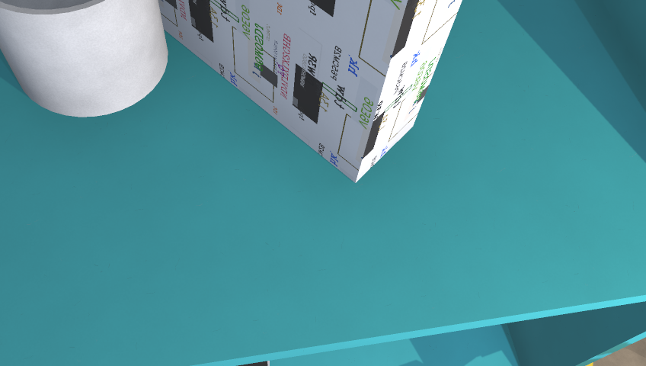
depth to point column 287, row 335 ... 11.1 inches
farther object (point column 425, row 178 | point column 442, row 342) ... point column 442, row 342
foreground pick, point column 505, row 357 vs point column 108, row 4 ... point column 108, row 4
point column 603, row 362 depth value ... 60.6 inches
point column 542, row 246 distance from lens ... 12.4 inches
